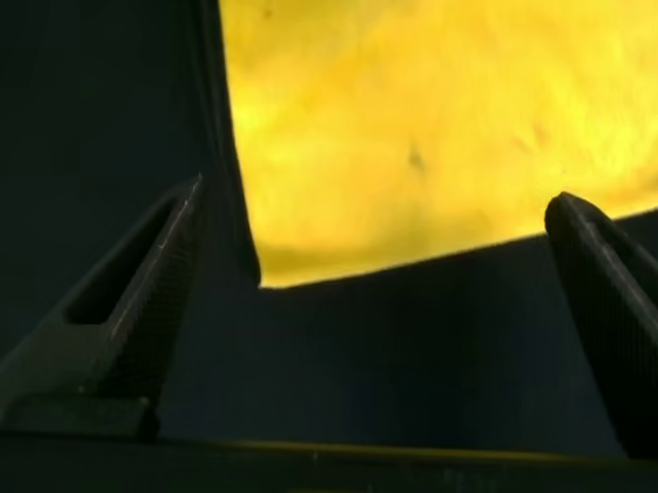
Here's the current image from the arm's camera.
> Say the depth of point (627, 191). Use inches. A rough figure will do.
roughly 12 inches
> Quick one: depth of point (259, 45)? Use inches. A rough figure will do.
roughly 10 inches
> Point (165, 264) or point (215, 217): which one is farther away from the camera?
point (215, 217)
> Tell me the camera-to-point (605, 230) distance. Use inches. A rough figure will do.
roughly 4 inches
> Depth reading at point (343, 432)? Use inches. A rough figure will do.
roughly 11 inches
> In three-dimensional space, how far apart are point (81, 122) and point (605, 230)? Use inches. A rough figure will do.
roughly 10 inches
